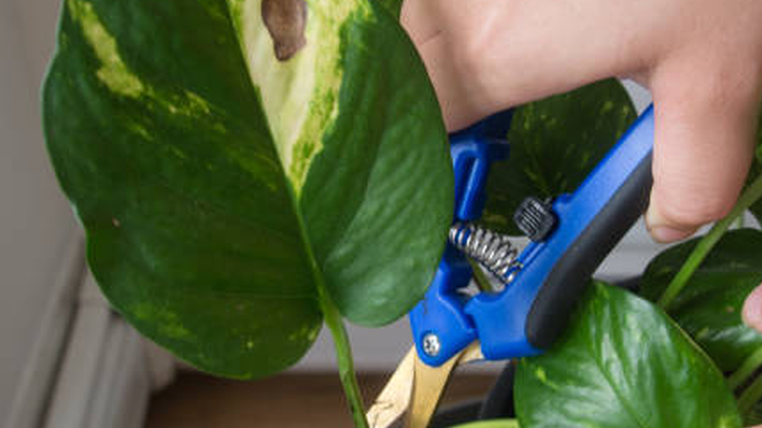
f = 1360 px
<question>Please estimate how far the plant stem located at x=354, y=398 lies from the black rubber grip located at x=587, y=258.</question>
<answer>approx. 64 millimetres</answer>
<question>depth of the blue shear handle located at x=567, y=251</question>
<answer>approx. 320 millimetres</answer>
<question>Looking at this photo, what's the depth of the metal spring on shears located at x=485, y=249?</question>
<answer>approx. 322 millimetres</answer>
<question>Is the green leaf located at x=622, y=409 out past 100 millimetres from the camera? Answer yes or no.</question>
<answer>yes</answer>
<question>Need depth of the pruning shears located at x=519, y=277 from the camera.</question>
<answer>approx. 326 millimetres</answer>
